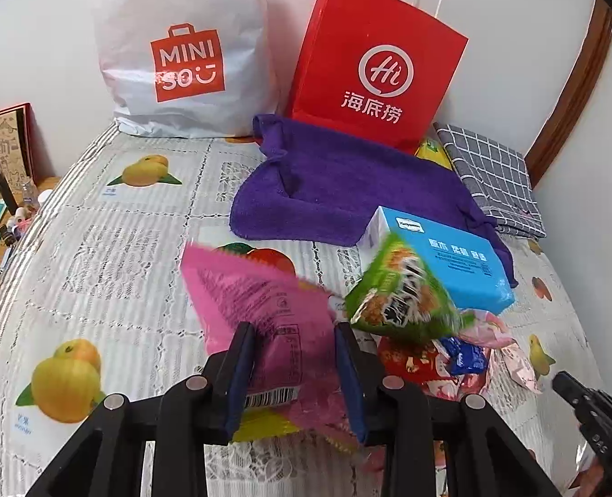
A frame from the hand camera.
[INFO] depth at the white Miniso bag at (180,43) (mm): 244
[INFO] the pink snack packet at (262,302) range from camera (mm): 118
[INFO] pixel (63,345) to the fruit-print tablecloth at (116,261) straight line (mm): 85
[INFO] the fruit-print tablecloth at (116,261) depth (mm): 194
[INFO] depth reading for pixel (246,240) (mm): 247
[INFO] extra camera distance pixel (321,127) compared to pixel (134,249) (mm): 188
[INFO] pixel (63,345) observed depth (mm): 132
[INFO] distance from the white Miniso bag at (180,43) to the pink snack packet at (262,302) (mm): 326
